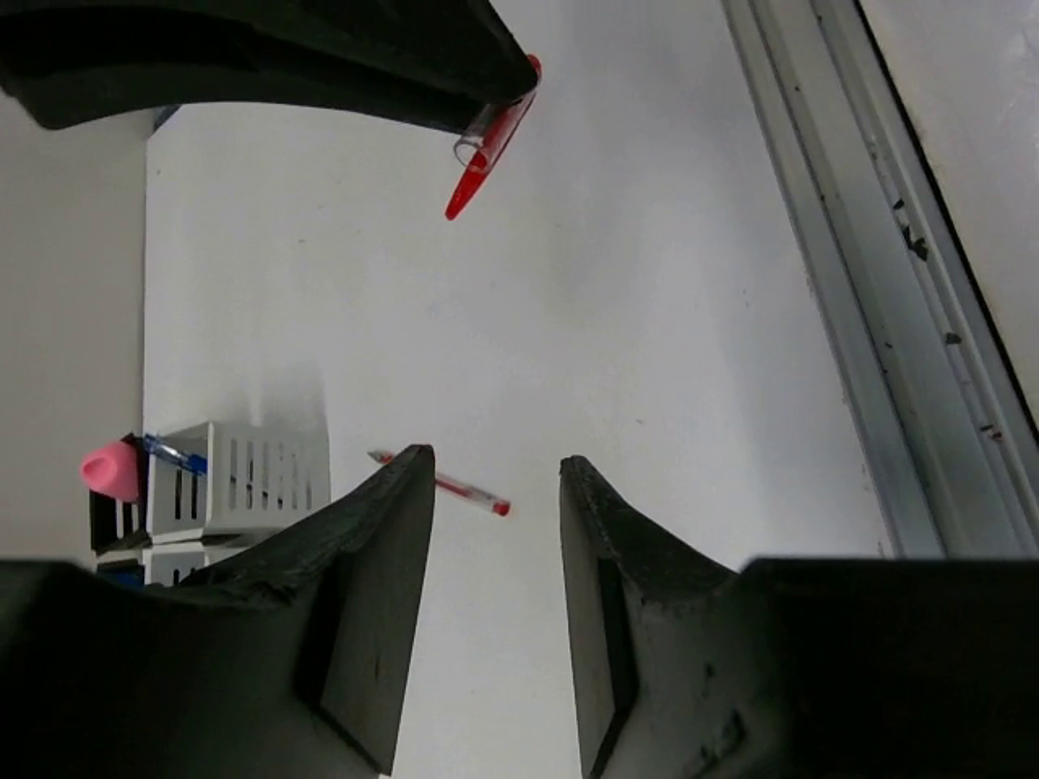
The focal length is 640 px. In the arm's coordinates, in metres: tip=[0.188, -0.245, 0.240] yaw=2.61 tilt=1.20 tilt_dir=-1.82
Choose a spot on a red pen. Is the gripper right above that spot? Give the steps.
Red pen: at (481, 161)
Going straight down, the gripper lands at: (763, 508)
Error right in the image ~ -0.004 m
Error up in the image ~ 0.080 m
Image right, in the arm's axes = (cos(yaw), sin(yaw)) = (cos(2.61), sin(2.61)) = (-0.862, 0.507)
Image up, in the arm's axes = (-sin(yaw), cos(yaw)) = (-0.507, -0.862)
Move = error right * image right + error up * image up = -0.004 * (-0.862, 0.507) + 0.080 * (-0.507, -0.862) = (-0.037, -0.071) m
Target = tip + move = (0.188, -0.245) + (-0.037, -0.071) = (0.151, -0.316) m
Length of the move = sqrt((-0.037)**2 + (-0.071)**2) = 0.080 m
Lined up (within 0.02 m)? 0.080 >= 0.02, so no
